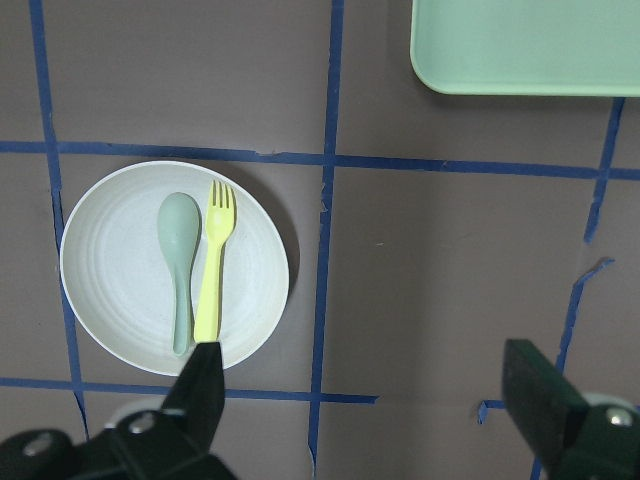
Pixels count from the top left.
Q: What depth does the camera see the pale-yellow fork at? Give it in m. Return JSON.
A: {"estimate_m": 0.419}
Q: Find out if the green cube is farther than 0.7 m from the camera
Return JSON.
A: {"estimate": null}
